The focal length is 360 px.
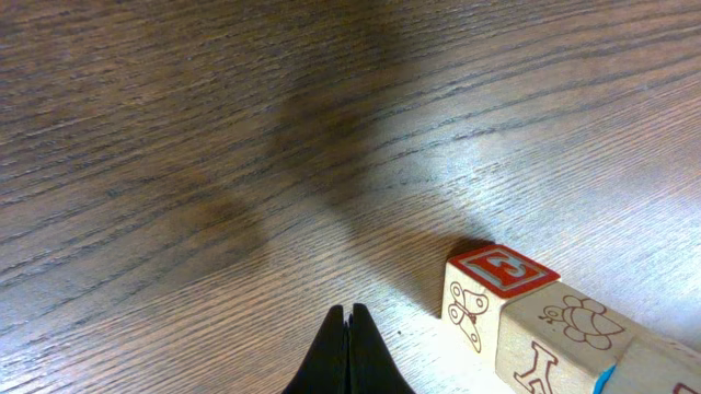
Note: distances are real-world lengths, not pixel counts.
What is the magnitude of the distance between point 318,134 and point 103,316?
7.5cm

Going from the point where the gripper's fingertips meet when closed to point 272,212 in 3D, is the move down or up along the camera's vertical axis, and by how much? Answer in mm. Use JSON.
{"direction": "up", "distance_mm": 29}

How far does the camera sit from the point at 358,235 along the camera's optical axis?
120 millimetres

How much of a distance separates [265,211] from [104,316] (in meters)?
0.050

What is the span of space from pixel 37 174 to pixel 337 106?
0.074 meters

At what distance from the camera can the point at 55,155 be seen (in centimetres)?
7.9

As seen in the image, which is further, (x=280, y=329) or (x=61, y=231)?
(x=280, y=329)

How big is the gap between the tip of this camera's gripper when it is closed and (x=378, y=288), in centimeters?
3.8

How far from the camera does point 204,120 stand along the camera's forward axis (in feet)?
0.294

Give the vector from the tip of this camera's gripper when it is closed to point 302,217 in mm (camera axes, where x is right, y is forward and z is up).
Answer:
(-14, 14, 28)

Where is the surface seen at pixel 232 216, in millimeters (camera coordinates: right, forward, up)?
(-33, 100, -5)

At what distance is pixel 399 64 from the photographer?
0.109 m

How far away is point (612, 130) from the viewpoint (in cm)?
16.8

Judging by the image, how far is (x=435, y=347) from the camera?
15.6 centimetres

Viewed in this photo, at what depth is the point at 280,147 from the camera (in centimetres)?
10.0

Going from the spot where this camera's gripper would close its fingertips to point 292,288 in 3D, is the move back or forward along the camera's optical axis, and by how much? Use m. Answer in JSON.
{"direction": "forward", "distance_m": 0.020}

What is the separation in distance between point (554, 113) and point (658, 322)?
0.763 ft

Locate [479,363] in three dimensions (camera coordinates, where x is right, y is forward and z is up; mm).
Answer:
(63, 176, -83)

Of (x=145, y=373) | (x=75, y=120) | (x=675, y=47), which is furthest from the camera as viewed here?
(x=675, y=47)

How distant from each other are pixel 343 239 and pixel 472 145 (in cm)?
6.0

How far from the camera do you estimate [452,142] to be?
0.417 feet

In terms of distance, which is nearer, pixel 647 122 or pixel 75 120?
pixel 75 120

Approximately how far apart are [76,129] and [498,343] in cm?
13.8

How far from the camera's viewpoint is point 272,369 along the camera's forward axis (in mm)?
121

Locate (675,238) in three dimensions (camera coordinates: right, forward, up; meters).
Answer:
(0.217, 0.236, -0.027)

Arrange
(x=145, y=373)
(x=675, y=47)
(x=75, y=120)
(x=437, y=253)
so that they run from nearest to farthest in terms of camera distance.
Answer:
(x=75, y=120) → (x=145, y=373) → (x=437, y=253) → (x=675, y=47)

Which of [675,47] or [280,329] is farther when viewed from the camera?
[675,47]
